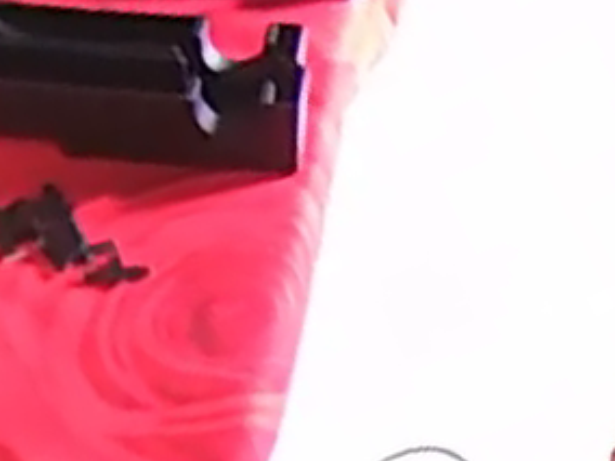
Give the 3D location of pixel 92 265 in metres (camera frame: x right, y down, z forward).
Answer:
(-0.067, 0.011, 0.470)

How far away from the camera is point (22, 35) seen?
513 millimetres

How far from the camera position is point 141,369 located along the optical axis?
1.420ft

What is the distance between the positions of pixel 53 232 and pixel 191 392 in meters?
0.085

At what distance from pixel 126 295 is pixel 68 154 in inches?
2.66

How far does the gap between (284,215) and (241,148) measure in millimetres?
27

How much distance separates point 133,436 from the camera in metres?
0.416

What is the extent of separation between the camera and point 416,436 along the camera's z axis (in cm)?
264.2

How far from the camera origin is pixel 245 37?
582 millimetres

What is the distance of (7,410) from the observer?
0.422m

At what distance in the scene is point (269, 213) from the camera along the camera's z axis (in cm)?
49.7

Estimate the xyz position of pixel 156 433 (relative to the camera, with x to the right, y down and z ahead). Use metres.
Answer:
(-0.041, 0.056, 0.417)

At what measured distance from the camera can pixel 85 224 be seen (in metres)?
0.486

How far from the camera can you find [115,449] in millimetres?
413

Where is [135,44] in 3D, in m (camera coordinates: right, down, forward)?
(-0.058, -0.063, 0.509)
